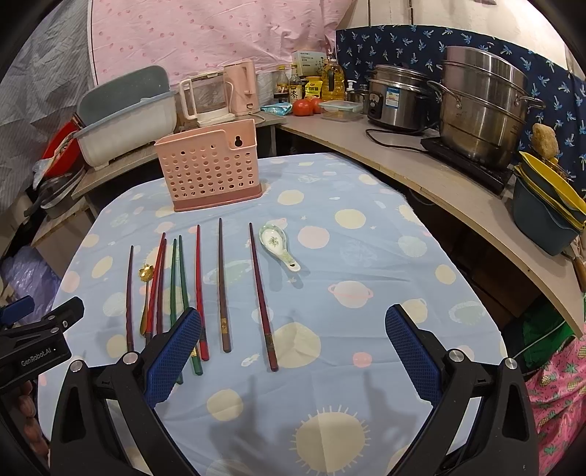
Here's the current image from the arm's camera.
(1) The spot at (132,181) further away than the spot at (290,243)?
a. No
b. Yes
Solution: b. Yes
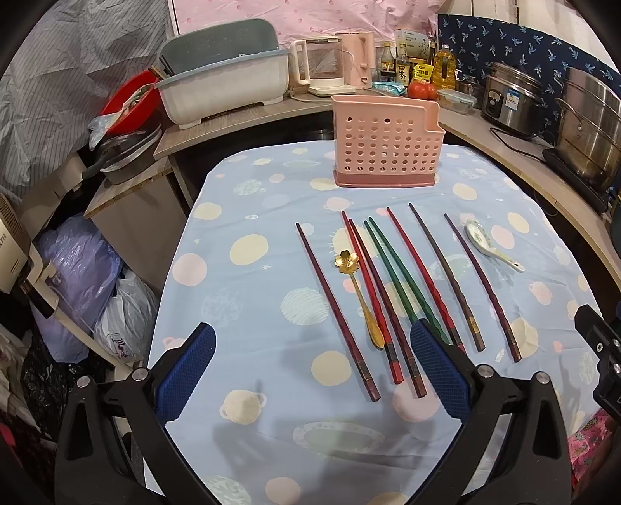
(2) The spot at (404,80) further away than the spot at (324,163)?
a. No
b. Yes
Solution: b. Yes
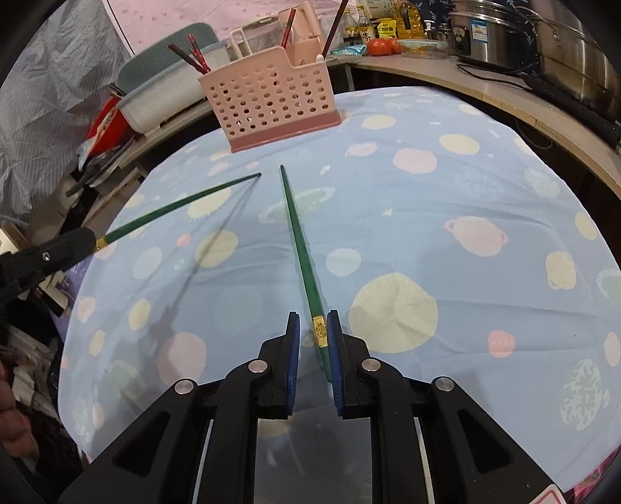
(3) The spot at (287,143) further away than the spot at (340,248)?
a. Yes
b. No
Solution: a. Yes
